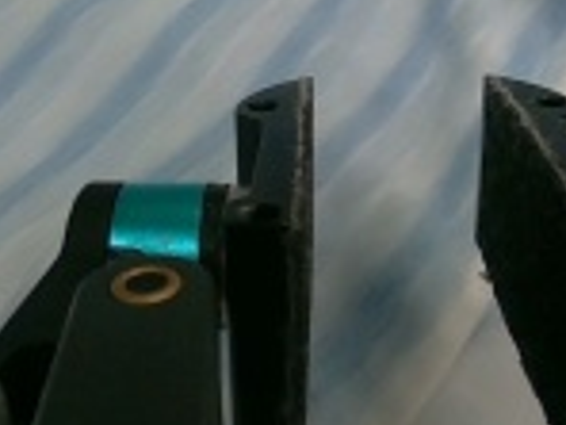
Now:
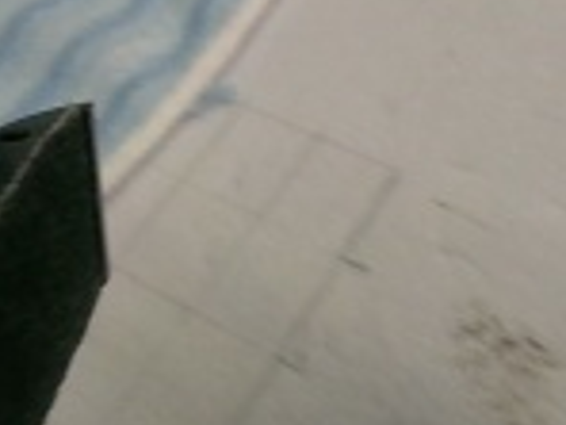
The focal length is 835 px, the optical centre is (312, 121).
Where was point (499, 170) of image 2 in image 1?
out of view
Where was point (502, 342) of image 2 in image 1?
out of view
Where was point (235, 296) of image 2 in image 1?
out of view
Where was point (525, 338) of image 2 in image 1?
out of view
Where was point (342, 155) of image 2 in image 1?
out of view
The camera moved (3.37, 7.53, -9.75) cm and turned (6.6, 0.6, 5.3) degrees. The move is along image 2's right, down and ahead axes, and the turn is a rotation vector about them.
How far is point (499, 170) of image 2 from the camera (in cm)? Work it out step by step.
Match in image 1: out of view, so can't triangulate
Depth by eye ≈ 17.6 cm
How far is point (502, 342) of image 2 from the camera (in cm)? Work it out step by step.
Match in image 1: out of view, so can't triangulate
Depth by eye ≈ 15.1 cm
